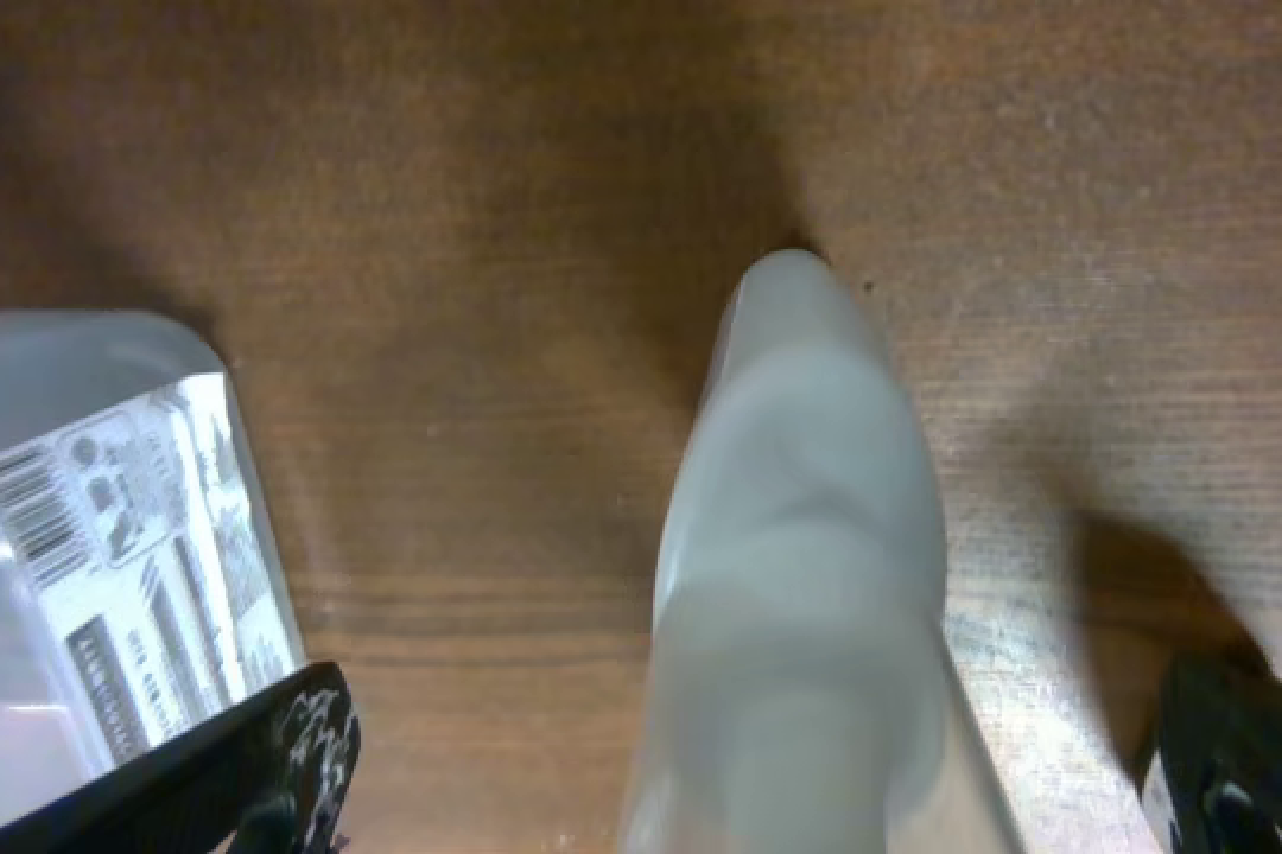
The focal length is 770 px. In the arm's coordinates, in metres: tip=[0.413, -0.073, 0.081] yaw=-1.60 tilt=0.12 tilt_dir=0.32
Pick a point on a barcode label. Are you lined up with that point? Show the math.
Barcode label: pixel (115, 558)
Where the gripper would land: (742, 452)
Gap right in the image ≈ -0.114 m
Gap up in the image ≈ -0.004 m
Image right, in the arm's axes = (cos(yaw), sin(yaw)) = (cos(-1.60), sin(-1.60)) = (-0.029, -1.000)
Image up, in the arm's axes = (-sin(yaw), cos(yaw)) = (1.000, -0.029)
Move = gap right * image right + gap up * image up = -0.114 * (-0.029, -1.000) + (-0.004) * (1.000, -0.029) = (-0.001, 0.114) m
New position = tip + move = (0.413, -0.073) + (-0.001, 0.114) = (0.412, 0.041) m
Distance to move = sqrt((-0.001)^2 + 0.114^2) = 0.114 m
Lined up (within 0.02 m)? 0.114 >= 0.02, so no
